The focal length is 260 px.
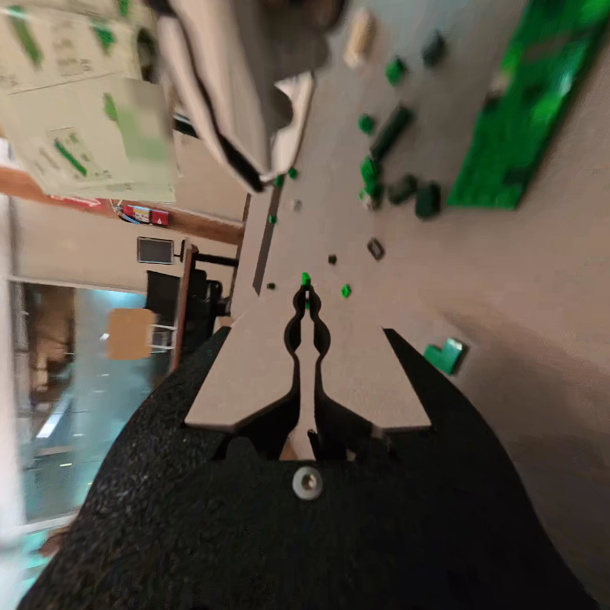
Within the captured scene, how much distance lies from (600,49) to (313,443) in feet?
0.837

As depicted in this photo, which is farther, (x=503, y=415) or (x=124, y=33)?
(x=124, y=33)

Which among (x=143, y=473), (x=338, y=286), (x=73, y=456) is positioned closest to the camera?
(x=143, y=473)

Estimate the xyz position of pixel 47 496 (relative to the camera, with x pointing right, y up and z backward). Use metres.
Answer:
(-3.872, -2.883, -3.849)

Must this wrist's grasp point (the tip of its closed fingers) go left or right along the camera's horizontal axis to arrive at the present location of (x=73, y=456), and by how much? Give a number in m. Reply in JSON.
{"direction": "left", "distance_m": 3.445}

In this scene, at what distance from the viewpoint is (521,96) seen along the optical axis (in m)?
0.106

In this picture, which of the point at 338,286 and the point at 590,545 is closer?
the point at 590,545

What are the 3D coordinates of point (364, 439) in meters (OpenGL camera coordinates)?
(0.015, -0.035, -0.066)

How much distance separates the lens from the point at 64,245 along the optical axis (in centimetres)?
296.8

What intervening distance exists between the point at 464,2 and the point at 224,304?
2398 mm

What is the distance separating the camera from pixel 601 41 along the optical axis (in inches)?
3.54

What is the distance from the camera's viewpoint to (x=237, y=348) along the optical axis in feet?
0.283

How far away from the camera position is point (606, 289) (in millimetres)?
82

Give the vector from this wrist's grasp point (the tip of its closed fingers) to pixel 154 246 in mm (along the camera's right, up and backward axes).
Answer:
(-1486, 574, -2389)

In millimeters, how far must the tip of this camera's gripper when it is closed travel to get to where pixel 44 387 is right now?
4836

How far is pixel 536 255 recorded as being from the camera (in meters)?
0.099

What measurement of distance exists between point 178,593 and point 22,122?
46.1cm

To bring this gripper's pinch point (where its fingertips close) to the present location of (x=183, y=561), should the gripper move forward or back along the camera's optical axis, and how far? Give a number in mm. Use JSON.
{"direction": "back", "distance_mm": 104}

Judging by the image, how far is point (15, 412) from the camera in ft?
10.679

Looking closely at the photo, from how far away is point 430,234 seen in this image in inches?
5.59

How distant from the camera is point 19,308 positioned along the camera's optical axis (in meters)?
3.011

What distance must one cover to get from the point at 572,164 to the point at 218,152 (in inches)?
5.70

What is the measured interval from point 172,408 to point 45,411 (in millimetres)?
5069

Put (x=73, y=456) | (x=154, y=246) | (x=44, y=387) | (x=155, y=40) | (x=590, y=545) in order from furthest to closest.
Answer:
(x=73, y=456) > (x=44, y=387) > (x=154, y=246) > (x=155, y=40) > (x=590, y=545)

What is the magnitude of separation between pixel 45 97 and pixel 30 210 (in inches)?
147.31

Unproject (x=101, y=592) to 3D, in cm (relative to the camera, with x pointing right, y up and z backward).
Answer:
(-3.0, -4.2, -3.7)

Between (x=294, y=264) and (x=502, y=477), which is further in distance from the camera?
(x=294, y=264)
